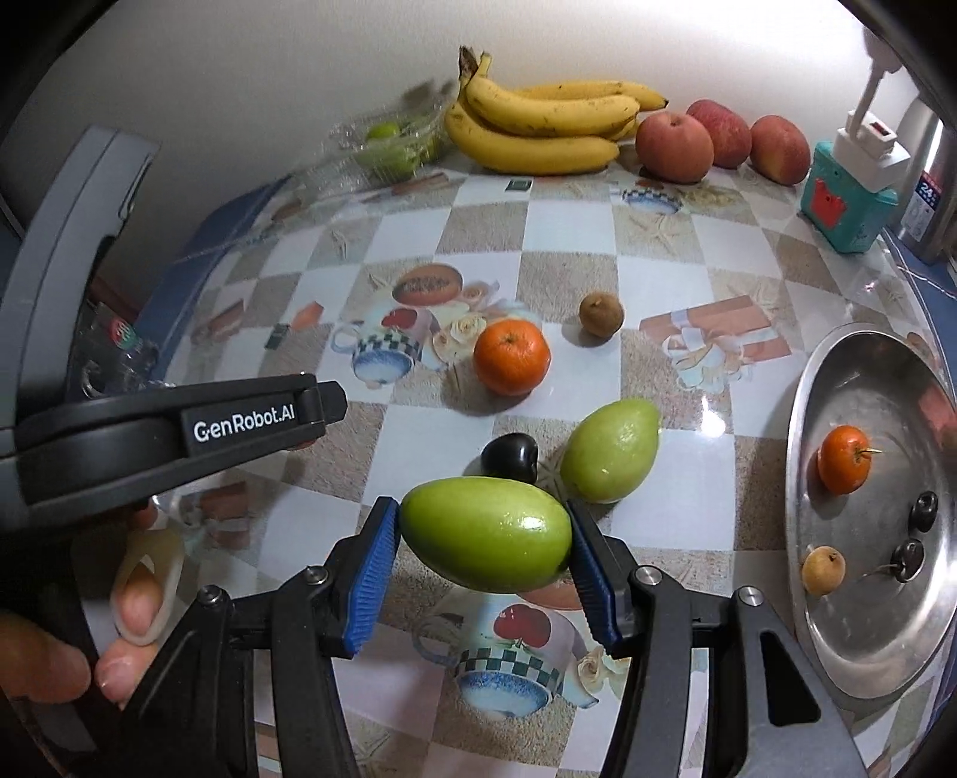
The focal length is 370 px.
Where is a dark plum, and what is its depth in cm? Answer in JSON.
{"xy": [510, 458], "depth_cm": 16.5}
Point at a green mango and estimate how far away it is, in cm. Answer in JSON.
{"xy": [485, 534], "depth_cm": 9.8}
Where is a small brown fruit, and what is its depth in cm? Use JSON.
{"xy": [600, 313], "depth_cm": 18.5}
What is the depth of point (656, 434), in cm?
15.1
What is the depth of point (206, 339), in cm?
30.4
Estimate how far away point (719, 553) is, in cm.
14.1
